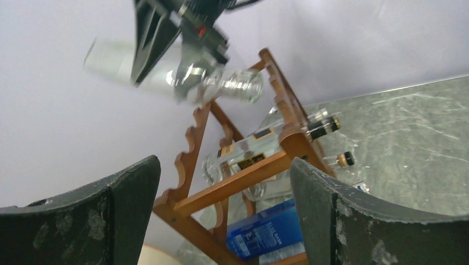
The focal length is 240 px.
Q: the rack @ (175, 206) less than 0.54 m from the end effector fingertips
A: yes
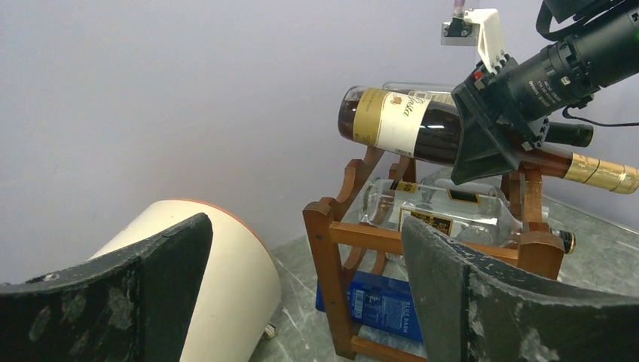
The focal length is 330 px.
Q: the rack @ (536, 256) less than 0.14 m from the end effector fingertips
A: no
